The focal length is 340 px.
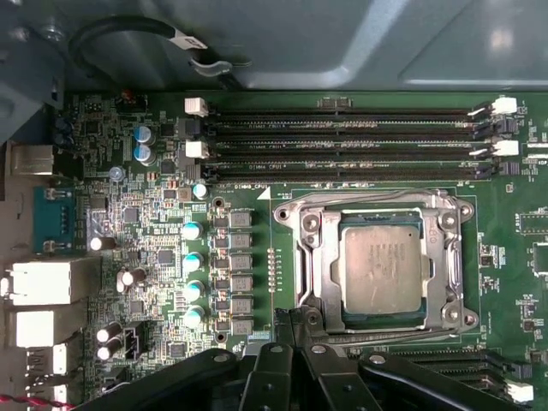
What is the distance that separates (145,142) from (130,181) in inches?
0.86

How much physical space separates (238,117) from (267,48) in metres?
0.038

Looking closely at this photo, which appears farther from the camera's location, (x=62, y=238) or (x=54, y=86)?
(x=62, y=238)

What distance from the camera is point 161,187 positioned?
17.1 centimetres

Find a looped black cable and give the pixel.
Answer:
[120, 23]

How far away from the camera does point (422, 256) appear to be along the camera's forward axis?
0.169m

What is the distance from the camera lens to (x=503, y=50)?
0.465ft

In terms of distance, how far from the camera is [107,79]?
14.3cm

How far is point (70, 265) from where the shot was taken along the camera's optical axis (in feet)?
0.456

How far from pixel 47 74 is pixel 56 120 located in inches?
1.78

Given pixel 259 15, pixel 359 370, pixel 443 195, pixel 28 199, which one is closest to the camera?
pixel 359 370

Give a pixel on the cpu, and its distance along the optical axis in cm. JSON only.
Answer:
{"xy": [382, 271], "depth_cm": 16.6}

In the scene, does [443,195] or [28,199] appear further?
[443,195]

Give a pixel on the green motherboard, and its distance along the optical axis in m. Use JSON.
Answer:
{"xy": [154, 256], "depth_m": 0.170}

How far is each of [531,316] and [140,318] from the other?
0.665ft

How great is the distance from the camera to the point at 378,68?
0.512 ft

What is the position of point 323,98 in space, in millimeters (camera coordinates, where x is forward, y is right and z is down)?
(174, 26, -58)

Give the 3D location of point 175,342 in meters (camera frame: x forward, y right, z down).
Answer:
(0.169, -0.049, 0.065)

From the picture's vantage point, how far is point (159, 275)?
0.555ft

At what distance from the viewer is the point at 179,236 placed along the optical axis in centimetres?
17.0
